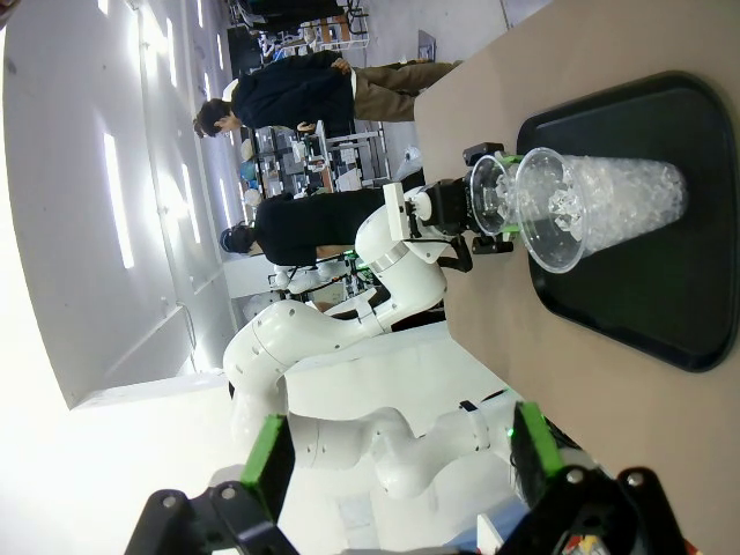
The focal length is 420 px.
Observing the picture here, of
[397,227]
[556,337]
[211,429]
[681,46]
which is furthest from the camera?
[211,429]

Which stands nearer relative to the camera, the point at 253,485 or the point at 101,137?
the point at 253,485

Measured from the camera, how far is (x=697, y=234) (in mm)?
295

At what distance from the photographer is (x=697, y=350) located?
315mm

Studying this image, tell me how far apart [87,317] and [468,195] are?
2.728 m

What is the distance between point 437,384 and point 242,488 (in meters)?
1.606

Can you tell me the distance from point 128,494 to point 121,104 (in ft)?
11.407

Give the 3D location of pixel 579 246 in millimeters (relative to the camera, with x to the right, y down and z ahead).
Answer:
(158, -32, 278)

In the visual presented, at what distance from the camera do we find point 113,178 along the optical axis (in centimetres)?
306.1

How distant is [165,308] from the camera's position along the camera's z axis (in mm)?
3744

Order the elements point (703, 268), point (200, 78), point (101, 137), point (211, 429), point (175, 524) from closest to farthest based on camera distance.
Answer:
1. point (175, 524)
2. point (703, 268)
3. point (211, 429)
4. point (101, 137)
5. point (200, 78)

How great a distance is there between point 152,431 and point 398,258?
4.438 feet

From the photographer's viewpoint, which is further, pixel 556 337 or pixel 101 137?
pixel 101 137

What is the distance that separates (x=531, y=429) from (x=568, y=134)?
0.476 metres

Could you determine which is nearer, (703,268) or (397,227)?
(703,268)

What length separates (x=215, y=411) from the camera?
58.19 inches

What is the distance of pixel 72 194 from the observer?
2416 millimetres

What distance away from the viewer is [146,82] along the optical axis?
3.814 m

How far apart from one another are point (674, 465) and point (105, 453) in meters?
1.890

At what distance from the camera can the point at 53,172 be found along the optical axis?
2.191 m

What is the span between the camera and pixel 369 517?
5.396 ft

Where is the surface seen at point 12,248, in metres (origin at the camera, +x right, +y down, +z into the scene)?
(-1.715, -0.211, 1.548)

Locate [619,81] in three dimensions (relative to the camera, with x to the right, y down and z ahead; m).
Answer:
(0.265, -0.216, 0.341)
